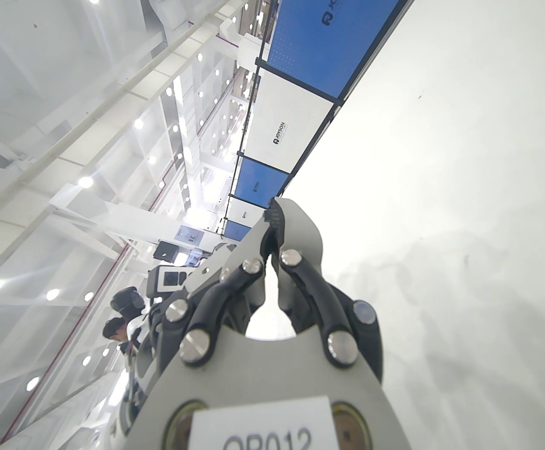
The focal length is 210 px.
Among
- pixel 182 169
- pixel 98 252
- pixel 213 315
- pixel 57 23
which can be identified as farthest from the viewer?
pixel 182 169

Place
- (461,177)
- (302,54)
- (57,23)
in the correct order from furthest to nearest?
(57,23) > (302,54) > (461,177)

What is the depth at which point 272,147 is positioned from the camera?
284.8 cm

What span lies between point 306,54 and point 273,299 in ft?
7.587

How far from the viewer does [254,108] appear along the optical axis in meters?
2.418

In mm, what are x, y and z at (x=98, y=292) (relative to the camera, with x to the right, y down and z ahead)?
(-4564, 1980, 4897)

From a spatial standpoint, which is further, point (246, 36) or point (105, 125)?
point (246, 36)

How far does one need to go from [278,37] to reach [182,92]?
455.2 centimetres

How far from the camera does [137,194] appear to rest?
5323mm

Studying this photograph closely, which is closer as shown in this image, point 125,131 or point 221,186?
point 125,131

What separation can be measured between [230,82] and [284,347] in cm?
833.6

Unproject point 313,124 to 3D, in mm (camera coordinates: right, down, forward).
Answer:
(498, -1163, 2462)

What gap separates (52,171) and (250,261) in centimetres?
564.9

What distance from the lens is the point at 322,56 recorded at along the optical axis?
187.2 centimetres

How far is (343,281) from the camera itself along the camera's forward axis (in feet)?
0.708

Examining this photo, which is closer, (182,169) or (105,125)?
(105,125)

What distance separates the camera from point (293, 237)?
103mm

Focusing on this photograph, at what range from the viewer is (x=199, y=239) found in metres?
4.823

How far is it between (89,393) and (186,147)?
7309mm

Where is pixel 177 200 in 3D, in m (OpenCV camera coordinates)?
(-3.354, -0.545, 6.653)

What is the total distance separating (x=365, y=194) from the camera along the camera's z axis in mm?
233

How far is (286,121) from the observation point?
2.484 meters

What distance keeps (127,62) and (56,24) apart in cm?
131.4
